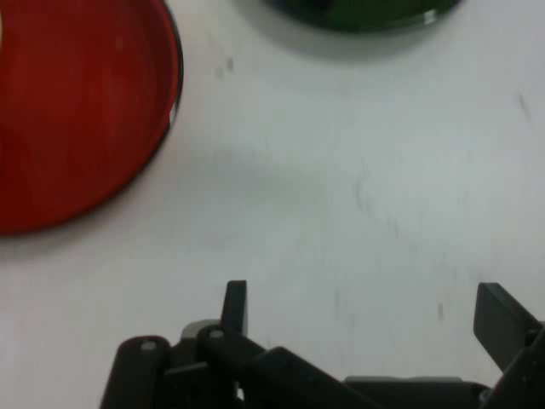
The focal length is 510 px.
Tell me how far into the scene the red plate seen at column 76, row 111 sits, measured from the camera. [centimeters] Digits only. 39.3
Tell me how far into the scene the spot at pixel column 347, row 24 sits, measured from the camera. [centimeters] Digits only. 40.7
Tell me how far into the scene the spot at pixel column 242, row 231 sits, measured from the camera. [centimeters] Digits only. 38.3
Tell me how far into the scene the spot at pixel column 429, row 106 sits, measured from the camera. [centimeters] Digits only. 41.6
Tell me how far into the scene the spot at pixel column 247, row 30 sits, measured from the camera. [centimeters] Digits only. 42.3
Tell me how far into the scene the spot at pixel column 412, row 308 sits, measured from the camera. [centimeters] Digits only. 37.4
